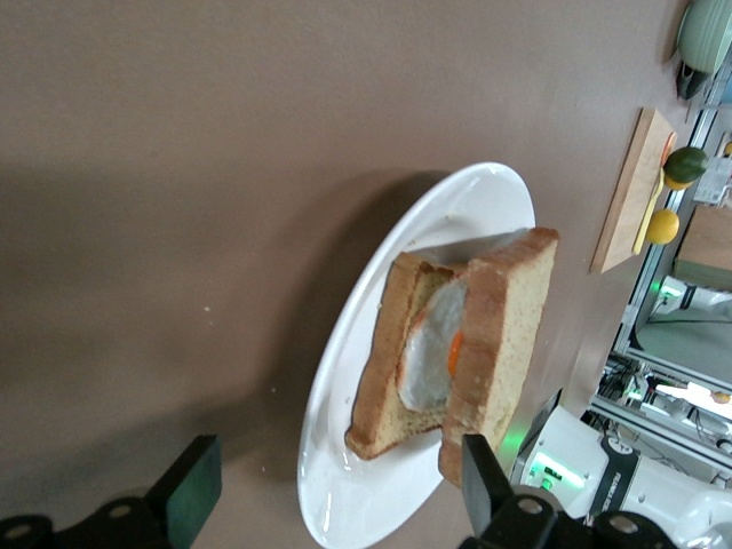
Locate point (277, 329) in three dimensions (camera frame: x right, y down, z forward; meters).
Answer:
(-0.037, 0.020, 0.177)

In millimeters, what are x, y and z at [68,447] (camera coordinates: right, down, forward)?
(-86, 48, 126)

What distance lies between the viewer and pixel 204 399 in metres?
0.159

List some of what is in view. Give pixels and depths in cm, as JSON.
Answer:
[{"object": "fried egg", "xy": [434, 348], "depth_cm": 22.8}, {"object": "egg-bearing slice", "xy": [390, 343], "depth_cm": 21.8}]

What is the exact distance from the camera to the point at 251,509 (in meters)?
0.199

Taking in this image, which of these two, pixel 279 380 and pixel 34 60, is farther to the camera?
pixel 279 380

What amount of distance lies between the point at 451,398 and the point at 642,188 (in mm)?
666

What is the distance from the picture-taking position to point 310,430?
152 mm

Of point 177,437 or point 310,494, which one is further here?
point 310,494

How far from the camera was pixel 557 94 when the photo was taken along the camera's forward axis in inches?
13.25

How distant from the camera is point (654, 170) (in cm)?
75.1

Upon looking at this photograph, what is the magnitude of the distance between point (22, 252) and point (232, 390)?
0.284ft

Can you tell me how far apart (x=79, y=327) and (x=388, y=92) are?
0.143 meters

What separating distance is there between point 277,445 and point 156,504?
88 millimetres

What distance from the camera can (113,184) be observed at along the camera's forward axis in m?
0.114

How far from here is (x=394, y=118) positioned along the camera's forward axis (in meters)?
0.194

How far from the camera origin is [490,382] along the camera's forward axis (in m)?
0.200

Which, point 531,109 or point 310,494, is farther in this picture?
point 531,109
